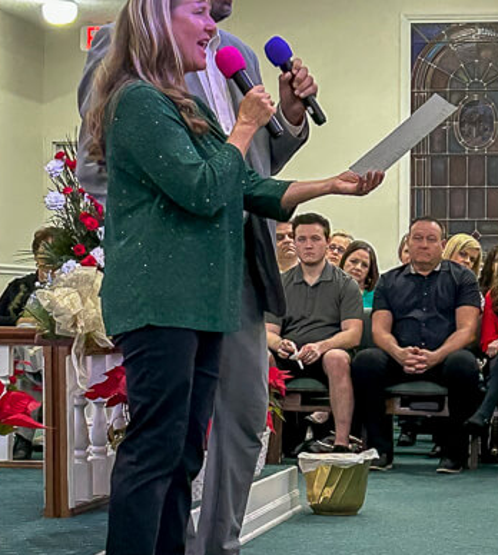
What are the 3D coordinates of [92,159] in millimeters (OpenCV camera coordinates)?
(-315, -238, 2723)

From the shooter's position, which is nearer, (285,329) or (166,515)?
(166,515)

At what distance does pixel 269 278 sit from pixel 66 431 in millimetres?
1517

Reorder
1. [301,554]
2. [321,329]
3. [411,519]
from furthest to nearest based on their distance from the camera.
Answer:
[321,329], [411,519], [301,554]

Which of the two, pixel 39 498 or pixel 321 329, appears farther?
pixel 321 329

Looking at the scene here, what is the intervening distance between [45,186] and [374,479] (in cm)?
601

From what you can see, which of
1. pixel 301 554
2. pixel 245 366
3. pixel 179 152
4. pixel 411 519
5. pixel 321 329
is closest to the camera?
pixel 179 152

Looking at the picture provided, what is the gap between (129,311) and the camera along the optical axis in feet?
8.27

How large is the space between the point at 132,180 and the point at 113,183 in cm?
5

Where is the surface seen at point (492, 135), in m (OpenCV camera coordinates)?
(1.94, -1.13, 10.63)

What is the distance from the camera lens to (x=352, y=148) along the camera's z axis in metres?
10.9

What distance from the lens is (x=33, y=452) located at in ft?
20.3

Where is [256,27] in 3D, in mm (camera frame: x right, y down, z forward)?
(63, -2018, 10866)

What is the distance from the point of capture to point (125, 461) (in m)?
2.55

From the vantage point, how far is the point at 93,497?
4.37 meters

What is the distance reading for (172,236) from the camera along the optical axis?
253 cm

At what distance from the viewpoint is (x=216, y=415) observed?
3020 mm

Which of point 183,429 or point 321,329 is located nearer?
point 183,429

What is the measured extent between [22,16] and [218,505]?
8174 millimetres

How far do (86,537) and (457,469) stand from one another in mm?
2616

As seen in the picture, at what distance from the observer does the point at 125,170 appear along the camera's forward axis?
8.39 feet

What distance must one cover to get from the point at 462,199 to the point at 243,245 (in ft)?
26.5

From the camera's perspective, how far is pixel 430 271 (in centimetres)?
631
